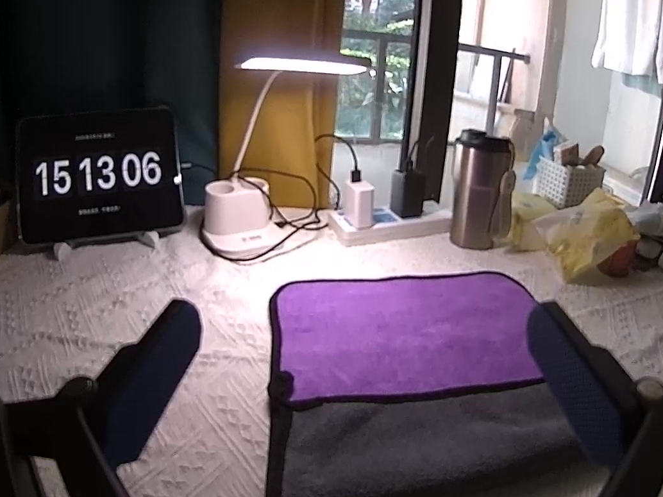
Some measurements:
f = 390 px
Give the pixel coordinates of the white textured tablecloth. If something is missing from the image, reply 'n/a'. Answer: <61, 356>
Locate the lit desk lamp with one point. If something is missing from the image, reply 'n/a'. Answer: <241, 228>
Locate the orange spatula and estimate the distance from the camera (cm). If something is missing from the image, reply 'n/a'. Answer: n/a
At which pixel can you see the power strip, and how far away, in cm? If something is missing from the image, reply 'n/a'. Answer: <382, 222>, 57.3 cm
Point to the tablet clock, then give the depth in cm. If something is missing from the image, reply 'n/a'. Answer: <100, 180>, 45.5 cm
